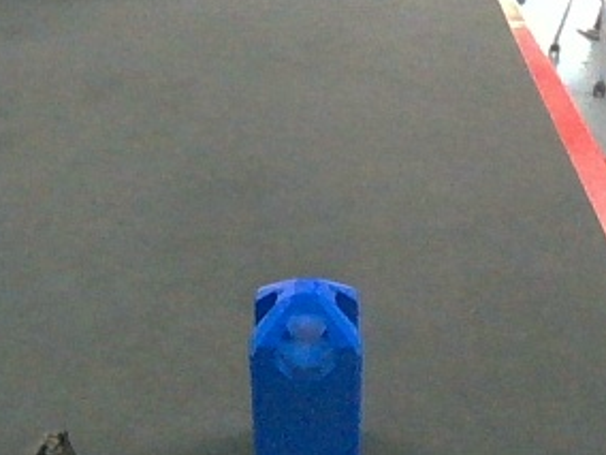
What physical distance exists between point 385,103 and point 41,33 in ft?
1.50

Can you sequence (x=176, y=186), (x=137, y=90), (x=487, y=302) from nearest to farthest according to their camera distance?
(x=487, y=302) → (x=176, y=186) → (x=137, y=90)

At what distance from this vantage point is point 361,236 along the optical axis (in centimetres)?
60.0

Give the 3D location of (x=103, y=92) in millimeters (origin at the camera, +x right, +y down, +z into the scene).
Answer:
(-197, -132, 861)

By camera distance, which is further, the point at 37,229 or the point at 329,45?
the point at 329,45

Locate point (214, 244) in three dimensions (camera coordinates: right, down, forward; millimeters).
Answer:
(-60, 12, 585)

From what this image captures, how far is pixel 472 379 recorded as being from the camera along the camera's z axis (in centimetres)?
44.8

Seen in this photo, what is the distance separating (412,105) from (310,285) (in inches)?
20.62

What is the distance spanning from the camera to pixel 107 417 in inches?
16.64

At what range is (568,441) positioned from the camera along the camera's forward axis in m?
0.40

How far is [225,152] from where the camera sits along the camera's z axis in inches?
28.81

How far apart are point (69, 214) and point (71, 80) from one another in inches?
12.20

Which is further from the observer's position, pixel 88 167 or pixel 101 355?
pixel 88 167

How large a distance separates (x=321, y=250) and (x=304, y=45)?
1.567ft

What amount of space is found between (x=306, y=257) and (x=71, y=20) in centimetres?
66.3

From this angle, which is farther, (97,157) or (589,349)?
(97,157)

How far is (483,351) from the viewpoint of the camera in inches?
18.53

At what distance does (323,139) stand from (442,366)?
34.2 centimetres

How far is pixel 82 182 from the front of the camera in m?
0.68

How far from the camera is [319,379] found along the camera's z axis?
0.34 m

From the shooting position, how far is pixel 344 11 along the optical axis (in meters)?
1.13

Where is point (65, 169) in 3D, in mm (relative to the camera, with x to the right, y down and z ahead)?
(-191, -46, 698)

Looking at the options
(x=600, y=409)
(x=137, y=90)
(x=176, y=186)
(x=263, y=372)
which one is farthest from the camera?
(x=137, y=90)
